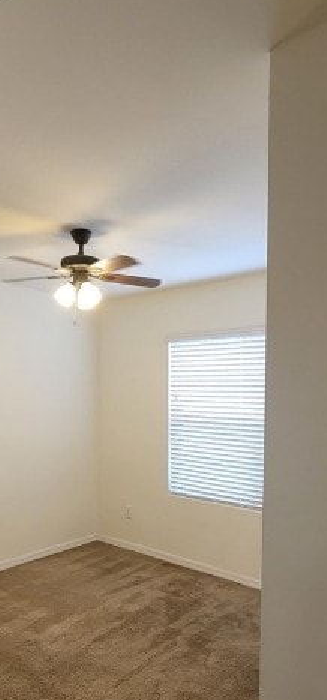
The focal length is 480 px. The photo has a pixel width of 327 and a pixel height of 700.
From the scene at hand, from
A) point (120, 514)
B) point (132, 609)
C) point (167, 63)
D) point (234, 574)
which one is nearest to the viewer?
point (167, 63)

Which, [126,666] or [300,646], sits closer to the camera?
[300,646]

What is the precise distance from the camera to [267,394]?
1348 millimetres

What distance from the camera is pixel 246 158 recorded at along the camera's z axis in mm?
2055

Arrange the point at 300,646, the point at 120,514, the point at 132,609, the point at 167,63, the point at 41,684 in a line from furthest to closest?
the point at 120,514 > the point at 132,609 > the point at 41,684 > the point at 167,63 > the point at 300,646

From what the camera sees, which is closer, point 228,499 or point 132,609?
point 132,609

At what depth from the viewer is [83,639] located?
277cm

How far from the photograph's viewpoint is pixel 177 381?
14.6ft

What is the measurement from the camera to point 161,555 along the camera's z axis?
4342mm

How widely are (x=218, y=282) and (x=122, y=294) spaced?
0.99 m

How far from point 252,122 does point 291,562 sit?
1476 millimetres

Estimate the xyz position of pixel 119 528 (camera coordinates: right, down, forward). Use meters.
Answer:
(-0.46, 1.86, 4.70)

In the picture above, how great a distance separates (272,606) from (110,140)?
1.69m

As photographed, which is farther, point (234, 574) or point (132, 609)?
point (234, 574)

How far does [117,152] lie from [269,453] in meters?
1.34

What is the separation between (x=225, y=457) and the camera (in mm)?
4063

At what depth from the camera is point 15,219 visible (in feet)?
8.67

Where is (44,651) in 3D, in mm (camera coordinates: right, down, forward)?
(-715, 1820, 2610)

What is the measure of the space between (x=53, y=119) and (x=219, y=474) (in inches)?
123

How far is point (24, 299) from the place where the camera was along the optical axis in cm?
433

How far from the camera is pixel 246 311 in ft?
13.1

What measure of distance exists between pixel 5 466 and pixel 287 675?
332 cm

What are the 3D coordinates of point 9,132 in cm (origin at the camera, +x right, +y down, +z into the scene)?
(-56, -78, 180)
